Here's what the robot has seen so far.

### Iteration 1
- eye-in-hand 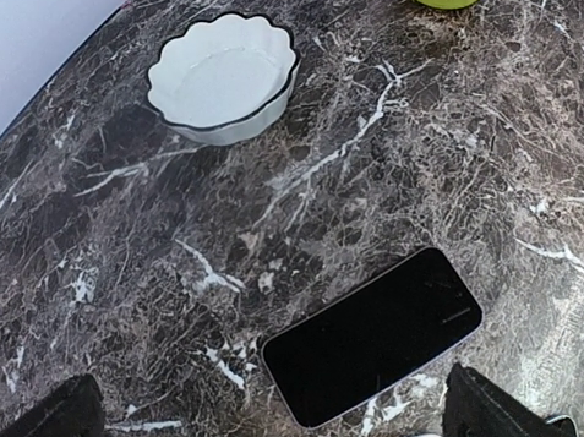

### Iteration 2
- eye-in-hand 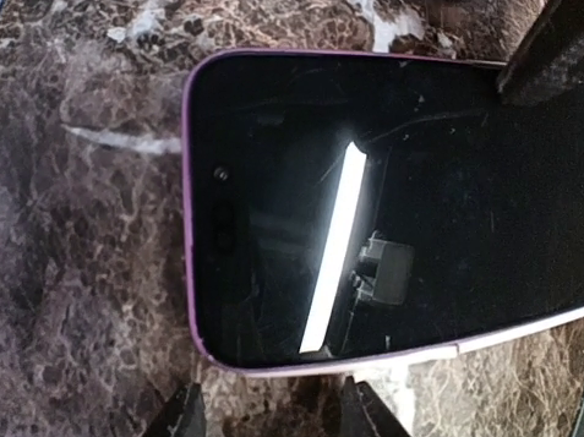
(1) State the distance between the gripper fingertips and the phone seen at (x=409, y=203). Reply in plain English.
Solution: Approximately 58 mm.
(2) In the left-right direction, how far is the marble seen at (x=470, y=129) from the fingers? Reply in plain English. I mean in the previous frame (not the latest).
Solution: It's 171 mm to the right.
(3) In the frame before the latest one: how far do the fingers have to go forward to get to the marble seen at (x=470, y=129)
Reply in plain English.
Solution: Something like 254 mm.
